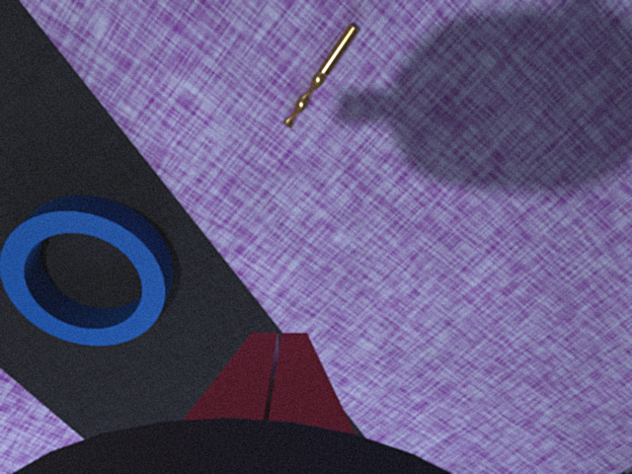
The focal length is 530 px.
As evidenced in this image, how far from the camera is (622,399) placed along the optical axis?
441mm

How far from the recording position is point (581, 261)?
1.228ft

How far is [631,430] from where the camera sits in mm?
459

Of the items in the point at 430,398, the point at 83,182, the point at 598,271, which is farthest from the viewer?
the point at 430,398

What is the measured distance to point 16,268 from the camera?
340mm

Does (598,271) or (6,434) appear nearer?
(598,271)

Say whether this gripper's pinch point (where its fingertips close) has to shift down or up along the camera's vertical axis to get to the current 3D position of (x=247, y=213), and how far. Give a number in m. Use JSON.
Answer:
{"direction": "up", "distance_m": 0.042}

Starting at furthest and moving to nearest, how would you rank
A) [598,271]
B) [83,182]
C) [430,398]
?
[430,398], [598,271], [83,182]

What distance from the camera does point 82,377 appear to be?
418mm

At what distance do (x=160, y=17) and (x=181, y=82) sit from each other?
0.036 m

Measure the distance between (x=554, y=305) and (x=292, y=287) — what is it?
196mm

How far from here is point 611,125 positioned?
0.327m

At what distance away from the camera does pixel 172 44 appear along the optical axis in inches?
11.81

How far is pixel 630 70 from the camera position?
311 mm

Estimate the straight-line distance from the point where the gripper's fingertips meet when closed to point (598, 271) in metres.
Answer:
0.333

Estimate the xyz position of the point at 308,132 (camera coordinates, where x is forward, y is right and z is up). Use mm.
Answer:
(326, -5, 65)

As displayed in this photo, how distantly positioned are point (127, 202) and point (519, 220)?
263 millimetres

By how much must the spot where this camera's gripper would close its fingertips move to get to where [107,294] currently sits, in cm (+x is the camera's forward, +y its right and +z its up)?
(25.8, -14.3, -1.6)

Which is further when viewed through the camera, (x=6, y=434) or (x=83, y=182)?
(x=6, y=434)

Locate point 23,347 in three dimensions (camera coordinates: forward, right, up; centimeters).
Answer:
(40.2, -22.4, -8.4)

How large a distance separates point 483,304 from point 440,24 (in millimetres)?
202

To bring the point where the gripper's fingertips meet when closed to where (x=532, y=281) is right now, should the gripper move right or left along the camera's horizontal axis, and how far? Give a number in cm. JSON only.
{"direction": "right", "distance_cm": 16.6}

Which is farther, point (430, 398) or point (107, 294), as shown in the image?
point (430, 398)

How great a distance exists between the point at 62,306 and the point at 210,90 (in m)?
0.189

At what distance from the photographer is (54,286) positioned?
37.6 centimetres

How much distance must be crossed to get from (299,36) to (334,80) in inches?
1.26

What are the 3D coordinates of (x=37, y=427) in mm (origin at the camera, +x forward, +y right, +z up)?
(445, -236, -161)
